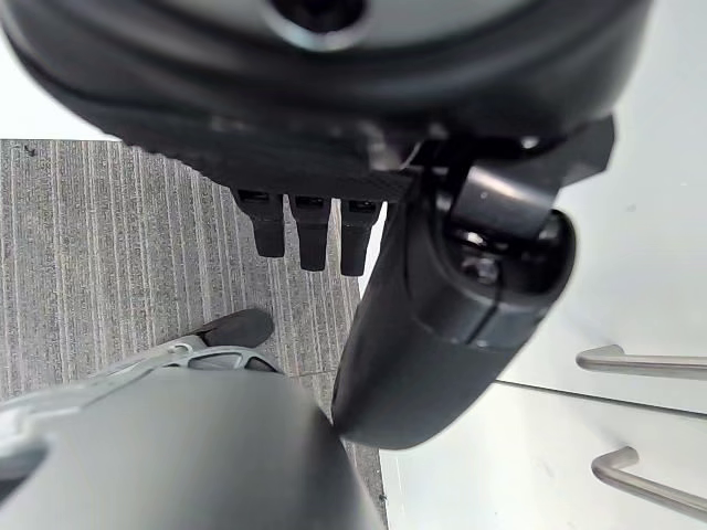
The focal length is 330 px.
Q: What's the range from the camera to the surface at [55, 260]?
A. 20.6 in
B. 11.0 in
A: A
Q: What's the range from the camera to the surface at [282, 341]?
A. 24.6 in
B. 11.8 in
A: A
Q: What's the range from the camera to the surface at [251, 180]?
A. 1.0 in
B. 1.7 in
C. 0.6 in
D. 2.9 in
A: D
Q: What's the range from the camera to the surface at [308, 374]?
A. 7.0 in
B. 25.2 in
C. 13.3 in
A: B
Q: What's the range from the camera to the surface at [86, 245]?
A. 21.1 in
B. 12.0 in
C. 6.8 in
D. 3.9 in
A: A
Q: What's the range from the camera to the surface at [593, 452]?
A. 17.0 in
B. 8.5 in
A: B
